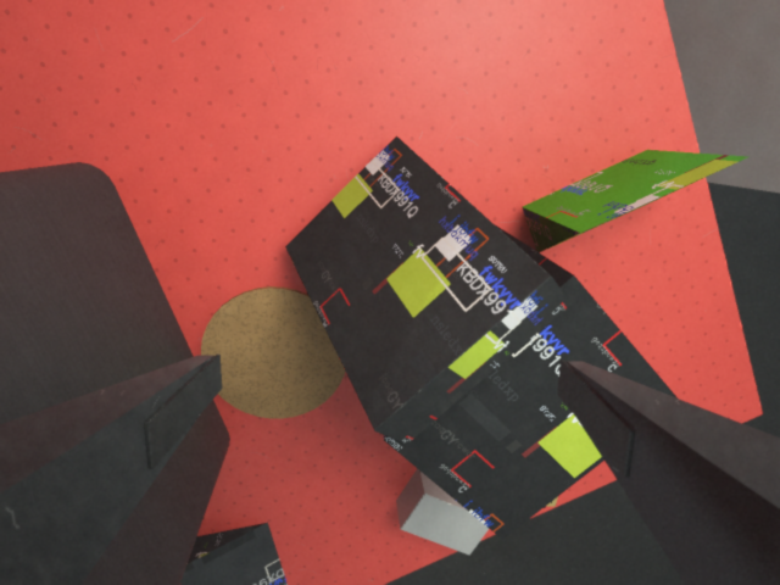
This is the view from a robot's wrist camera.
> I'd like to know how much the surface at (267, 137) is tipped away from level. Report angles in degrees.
0 degrees.
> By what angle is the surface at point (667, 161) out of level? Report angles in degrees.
90 degrees.
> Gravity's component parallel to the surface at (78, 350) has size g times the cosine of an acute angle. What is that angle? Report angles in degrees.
0 degrees.
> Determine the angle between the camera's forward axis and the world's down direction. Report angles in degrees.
20 degrees.
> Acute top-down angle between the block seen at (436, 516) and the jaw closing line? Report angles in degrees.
28 degrees.
